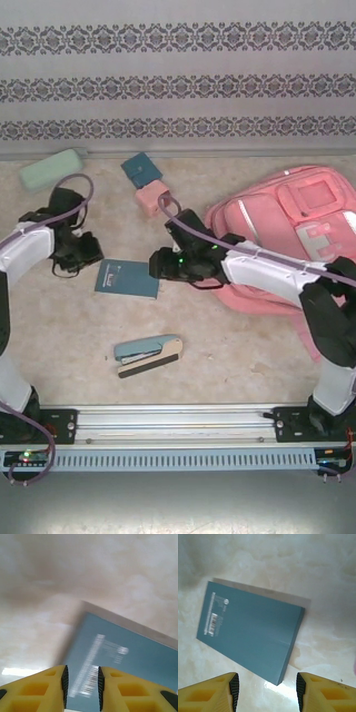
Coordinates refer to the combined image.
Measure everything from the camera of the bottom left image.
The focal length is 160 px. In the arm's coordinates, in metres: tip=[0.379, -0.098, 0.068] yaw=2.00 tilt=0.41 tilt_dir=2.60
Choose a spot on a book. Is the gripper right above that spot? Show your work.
Book: at (134, 659)
Where the gripper would land: (62, 640)
Error right in the picture ≈ 0.067 m
Error up in the picture ≈ -0.022 m
Picture right, in the arm's axes = (cos(yaw), sin(yaw)) = (cos(2.00), sin(2.00)) = (-0.416, 0.909)
Picture up, in the arm's axes = (-sin(yaw), cos(yaw)) = (-0.909, -0.416)
Move = error right × picture right + error up × picture up = 0.067 × (-0.416, 0.909) + (-0.022) × (-0.909, -0.416) = (-0.008, 0.070) m
New position = tip + move = (0.379, -0.098) + (-0.008, 0.070) = (0.371, -0.028) m
Length of the move = √((-0.008)² + 0.070²) = 0.070 m
Lined up (within 0.02 m)? 0.070 ≥ 0.02, so no
